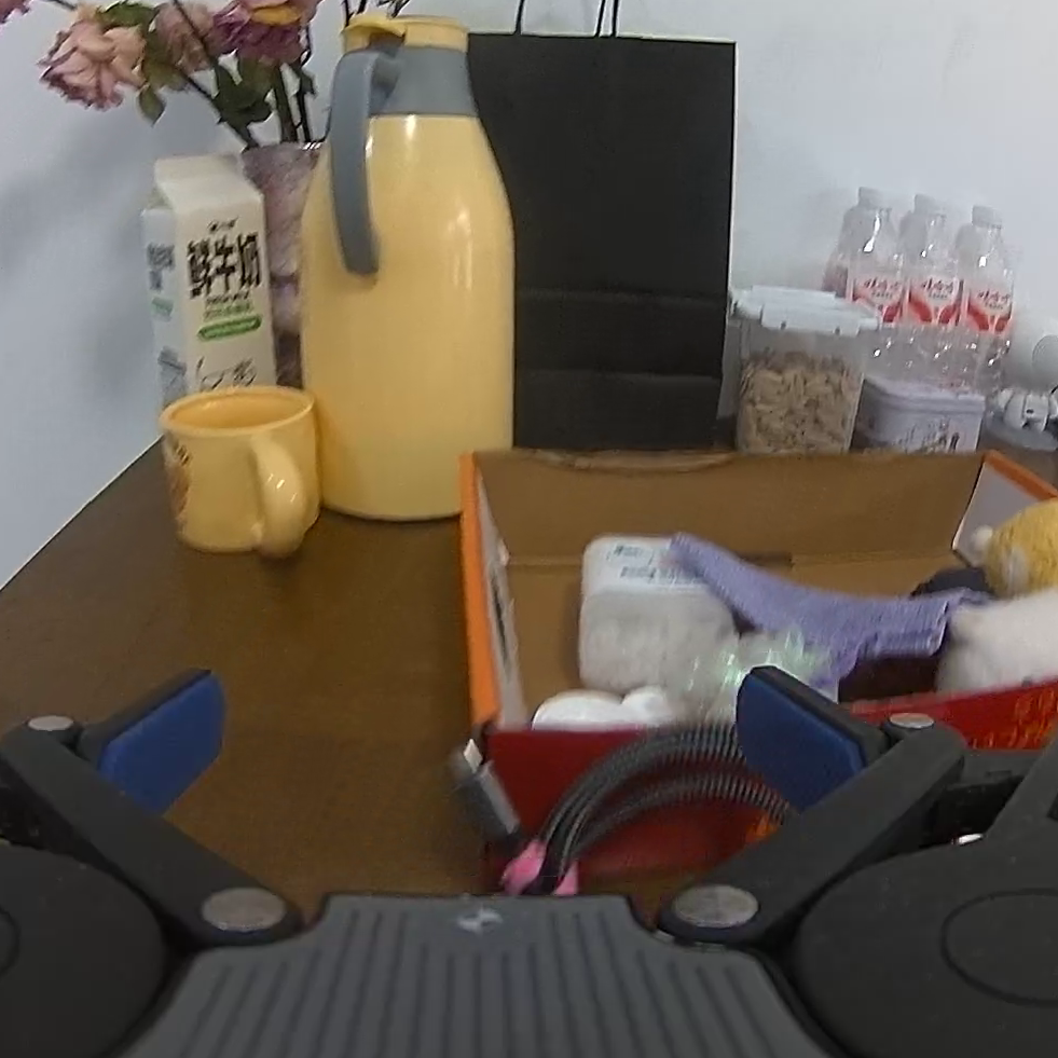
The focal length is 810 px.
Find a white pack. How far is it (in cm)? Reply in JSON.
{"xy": [640, 608], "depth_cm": 33.5}
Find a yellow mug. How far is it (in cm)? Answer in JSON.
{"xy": [238, 465], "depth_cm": 44.4}
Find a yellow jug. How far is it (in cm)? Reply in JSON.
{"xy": [408, 296], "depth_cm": 46.3}
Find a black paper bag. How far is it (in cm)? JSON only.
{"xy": [616, 242], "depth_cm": 59.0}
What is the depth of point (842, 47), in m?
0.61
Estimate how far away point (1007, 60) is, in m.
0.60
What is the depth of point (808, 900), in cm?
6.1
